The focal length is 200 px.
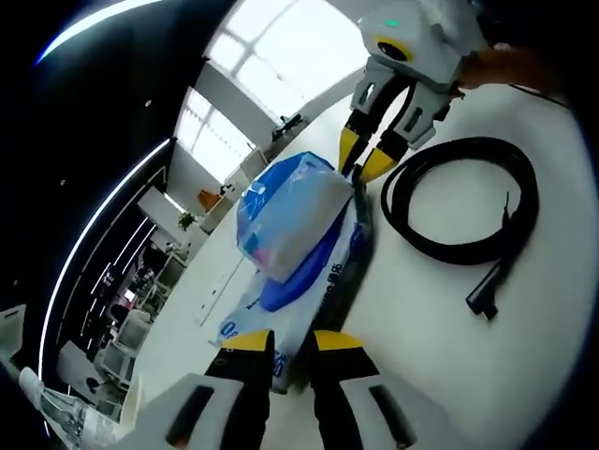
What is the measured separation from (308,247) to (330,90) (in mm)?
2351

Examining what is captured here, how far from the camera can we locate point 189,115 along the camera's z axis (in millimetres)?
3077

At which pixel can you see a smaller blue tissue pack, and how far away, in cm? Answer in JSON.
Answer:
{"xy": [285, 217], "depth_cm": 14.9}

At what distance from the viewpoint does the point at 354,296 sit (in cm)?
12.7

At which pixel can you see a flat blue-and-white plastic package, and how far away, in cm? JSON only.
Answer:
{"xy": [323, 281], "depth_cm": 13.2}

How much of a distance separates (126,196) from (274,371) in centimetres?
560.4

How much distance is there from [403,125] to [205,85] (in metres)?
3.638

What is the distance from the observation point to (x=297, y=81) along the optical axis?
1.869 metres

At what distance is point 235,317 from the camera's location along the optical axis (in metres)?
0.175

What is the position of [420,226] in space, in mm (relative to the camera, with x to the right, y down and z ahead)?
(89, -9, 121)

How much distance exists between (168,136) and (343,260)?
17.309ft

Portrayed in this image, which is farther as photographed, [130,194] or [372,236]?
[130,194]

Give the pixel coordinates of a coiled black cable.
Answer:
[468,206]

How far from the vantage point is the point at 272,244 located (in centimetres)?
15.1

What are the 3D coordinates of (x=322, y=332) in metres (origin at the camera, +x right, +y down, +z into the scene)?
(0.015, 0.052, 0.102)

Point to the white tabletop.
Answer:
(552, 309)

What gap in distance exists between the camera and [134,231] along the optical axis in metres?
4.414

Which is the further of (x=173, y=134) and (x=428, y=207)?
(x=173, y=134)

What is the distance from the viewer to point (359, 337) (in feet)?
0.339

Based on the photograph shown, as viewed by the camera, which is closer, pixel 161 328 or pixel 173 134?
pixel 161 328

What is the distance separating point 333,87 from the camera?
1.714 meters
